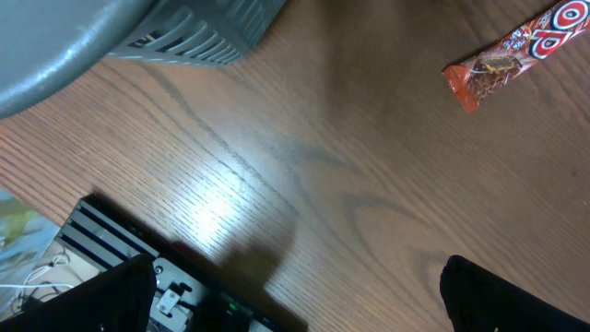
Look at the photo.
The z-distance from the camera to the point at <339, 228> is 35 cm.
The camera is separated from the point at <344, 53> by 31 cm.
The point at <503, 143> lies at roughly 33 cm from the camera.
Depth-wise, of the point at <541, 23> and the point at <495, 246>, the nearer is the point at <541, 23>.
The point at <541, 23> and the point at <399, 219> sit about 25 cm from each other.
The point at <363, 260> and the point at <339, 228> are 5 cm apart.
